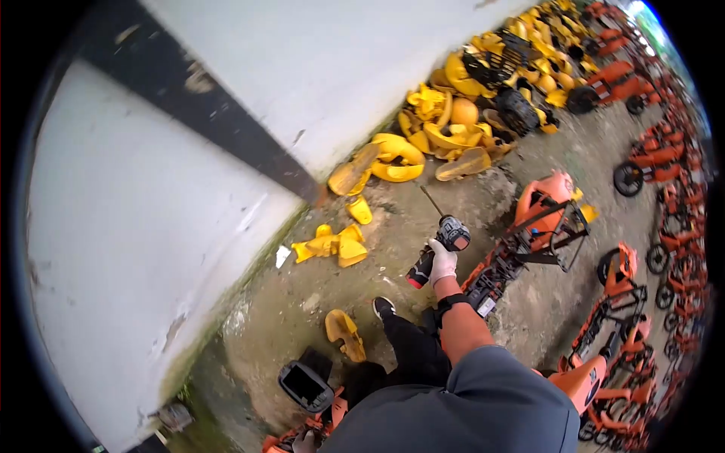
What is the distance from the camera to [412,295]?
1.292m

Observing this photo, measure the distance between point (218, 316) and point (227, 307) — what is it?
0.095 meters

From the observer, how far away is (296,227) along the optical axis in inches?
52.78

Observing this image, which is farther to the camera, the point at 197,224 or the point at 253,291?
the point at 253,291

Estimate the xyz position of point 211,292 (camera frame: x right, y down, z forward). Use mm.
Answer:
(-813, 322, 969)

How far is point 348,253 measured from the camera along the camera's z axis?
119.7 cm

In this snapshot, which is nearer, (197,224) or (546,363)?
(197,224)

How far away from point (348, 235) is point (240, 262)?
2.024ft

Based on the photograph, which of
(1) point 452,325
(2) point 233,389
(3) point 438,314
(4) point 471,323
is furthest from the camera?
(2) point 233,389

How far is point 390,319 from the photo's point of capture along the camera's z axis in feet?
3.846

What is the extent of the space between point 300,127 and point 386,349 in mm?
1211

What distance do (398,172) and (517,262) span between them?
31.66 inches

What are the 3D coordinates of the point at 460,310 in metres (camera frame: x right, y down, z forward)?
(0.176, 0.154, 0.400)

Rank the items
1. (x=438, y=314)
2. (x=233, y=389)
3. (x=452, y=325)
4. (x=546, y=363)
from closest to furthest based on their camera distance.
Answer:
(x=452, y=325), (x=438, y=314), (x=546, y=363), (x=233, y=389)

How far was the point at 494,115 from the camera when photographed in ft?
3.859

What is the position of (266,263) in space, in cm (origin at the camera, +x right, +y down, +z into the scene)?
(-61.4, 20.1, 129.8)

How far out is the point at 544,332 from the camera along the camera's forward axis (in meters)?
1.172

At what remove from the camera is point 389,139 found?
1235mm

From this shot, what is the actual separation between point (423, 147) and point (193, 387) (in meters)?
2.657

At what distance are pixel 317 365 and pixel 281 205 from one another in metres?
0.863

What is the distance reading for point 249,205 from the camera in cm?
79.9

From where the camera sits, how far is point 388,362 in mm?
1228
